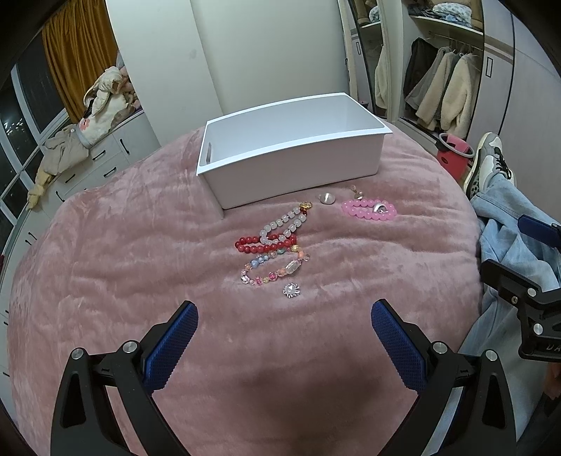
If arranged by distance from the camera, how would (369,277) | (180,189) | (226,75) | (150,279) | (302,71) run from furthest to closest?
(302,71)
(226,75)
(180,189)
(150,279)
(369,277)

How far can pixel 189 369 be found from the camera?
21.2 centimetres

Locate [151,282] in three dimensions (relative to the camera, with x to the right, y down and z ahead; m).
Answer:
(-0.206, 0.064, 0.290)

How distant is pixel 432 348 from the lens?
0.061m

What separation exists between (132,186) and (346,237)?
534 millimetres

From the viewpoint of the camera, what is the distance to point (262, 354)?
8.54 inches

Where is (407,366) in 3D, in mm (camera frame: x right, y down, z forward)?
(51, 50, 66)

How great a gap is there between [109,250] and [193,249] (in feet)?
0.708

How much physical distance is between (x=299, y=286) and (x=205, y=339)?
0.136m

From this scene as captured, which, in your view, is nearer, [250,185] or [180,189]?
[250,185]

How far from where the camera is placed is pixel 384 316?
0.096 m

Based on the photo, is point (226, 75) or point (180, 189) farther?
point (226, 75)

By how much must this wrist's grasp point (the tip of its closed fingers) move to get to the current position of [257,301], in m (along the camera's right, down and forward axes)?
(-0.030, 0.038, 0.125)

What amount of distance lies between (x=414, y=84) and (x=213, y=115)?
1498 mm

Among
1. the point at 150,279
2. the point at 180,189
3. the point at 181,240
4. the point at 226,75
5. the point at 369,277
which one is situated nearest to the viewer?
the point at 369,277

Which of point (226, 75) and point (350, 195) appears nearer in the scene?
point (350, 195)

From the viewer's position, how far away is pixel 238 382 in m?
0.201

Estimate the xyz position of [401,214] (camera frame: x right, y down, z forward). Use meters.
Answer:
(0.184, -0.042, 0.295)

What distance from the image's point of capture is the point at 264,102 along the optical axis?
1.113 m

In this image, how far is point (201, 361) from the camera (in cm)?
21.8

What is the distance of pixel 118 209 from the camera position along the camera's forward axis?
40.4 cm

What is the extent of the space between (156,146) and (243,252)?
1397 mm

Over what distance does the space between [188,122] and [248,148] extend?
2.614 feet

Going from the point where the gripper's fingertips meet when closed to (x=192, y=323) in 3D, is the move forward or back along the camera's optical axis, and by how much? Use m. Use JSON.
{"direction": "back", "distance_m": 0.030}

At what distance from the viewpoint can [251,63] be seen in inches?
34.90

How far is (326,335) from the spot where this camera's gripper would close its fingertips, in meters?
0.122

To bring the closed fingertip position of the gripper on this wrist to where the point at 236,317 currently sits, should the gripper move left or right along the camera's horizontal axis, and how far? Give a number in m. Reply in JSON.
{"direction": "left", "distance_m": 0.056}
